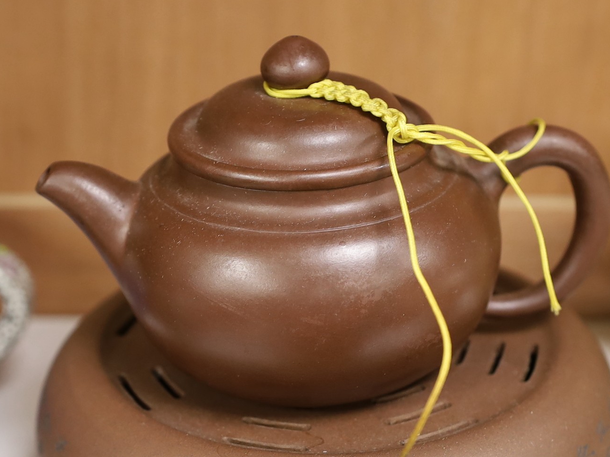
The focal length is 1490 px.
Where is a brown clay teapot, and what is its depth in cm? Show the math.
Position in the image: (312, 235)
Endpoints: (42, 195), (607, 230)
Apparent span = √((607 − 42)² + (230 − 195)²) = 566 px
True span ≈ 15.1 cm
Distance = focal length × true span / apparent span = 1490 × 15.1 / 566 = 39.8 cm
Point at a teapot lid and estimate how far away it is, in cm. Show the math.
Position in the image: (289, 128)
Endpoints: (169, 131), (421, 121)
Apparent span = √((421 − 169)² + (131 − 121)²) = 252 px
True span ≈ 6.7 cm
Distance = focal length × true span / apparent span = 1490 × 6.7 / 252 = 39.6 cm
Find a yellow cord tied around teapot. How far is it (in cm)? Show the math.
Position in the image: (461, 148)
Endpoints: (385, 102), (407, 456)
Apparent span = √((407 − 385)² + (456 − 102)²) = 355 px
True span ≈ 9.5 cm
Distance = focal length × true span / apparent span = 1490 × 9.5 / 355 = 39.9 cm
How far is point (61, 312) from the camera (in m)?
0.60
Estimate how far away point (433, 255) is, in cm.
39.5
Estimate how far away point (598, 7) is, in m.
0.54
